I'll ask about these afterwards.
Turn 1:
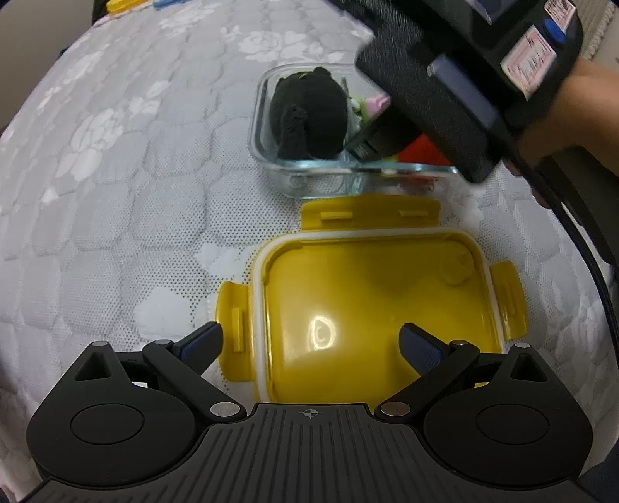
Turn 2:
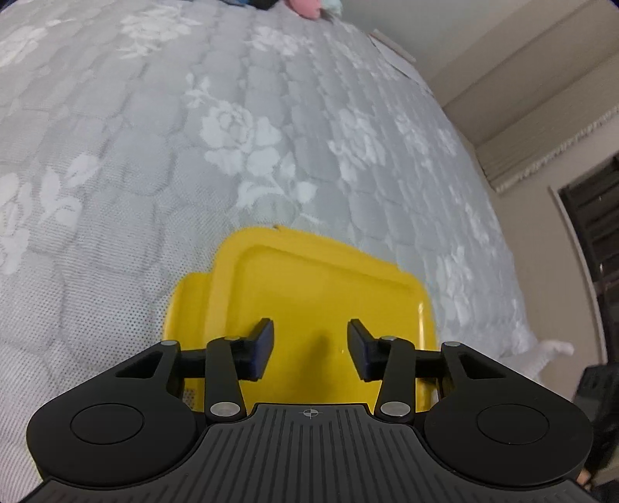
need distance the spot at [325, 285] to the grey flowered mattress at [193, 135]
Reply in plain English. The straight-line distance between the spot at [325, 285] and the grey flowered mattress at [193, 135] is 20.8 centimetres.
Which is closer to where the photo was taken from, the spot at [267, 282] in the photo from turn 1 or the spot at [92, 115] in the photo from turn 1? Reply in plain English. Of the spot at [267, 282] in the photo from turn 1 and the spot at [92, 115] in the photo from turn 1, the lower depth value goes to the spot at [267, 282] in the photo from turn 1.
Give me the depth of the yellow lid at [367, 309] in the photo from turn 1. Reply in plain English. The yellow lid at [367, 309] in the photo from turn 1 sits 19.4 centimetres from the camera.
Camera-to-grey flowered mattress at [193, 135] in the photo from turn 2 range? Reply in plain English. The grey flowered mattress at [193, 135] in the photo from turn 2 sits 26.8 centimetres from the camera.
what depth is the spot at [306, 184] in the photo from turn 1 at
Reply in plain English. The spot at [306, 184] in the photo from turn 1 is at a depth of 23.9 centimetres.
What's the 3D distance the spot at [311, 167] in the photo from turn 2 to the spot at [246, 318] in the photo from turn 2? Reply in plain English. Between the spot at [311, 167] in the photo from turn 2 and the spot at [246, 318] in the photo from turn 2, the distance is 24.5 centimetres.
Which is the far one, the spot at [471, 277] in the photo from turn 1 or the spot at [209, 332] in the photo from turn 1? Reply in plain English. Between the spot at [471, 277] in the photo from turn 1 and the spot at [209, 332] in the photo from turn 1, the object deeper in the scene is the spot at [471, 277] in the photo from turn 1.
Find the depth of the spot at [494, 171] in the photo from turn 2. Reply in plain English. From where the picture was taken, the spot at [494, 171] in the photo from turn 2 is about 145.5 centimetres away.
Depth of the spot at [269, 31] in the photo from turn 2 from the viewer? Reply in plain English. In camera coordinates, the spot at [269, 31] in the photo from turn 2 has a depth of 47.1 centimetres.
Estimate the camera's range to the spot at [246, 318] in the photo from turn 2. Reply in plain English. The distance between the lens and the spot at [246, 318] in the photo from turn 2 is 15.8 centimetres.
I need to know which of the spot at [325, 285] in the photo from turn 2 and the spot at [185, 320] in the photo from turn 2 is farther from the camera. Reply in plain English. Seen from the camera, of the spot at [325, 285] in the photo from turn 2 and the spot at [185, 320] in the photo from turn 2 the further one is the spot at [325, 285] in the photo from turn 2.
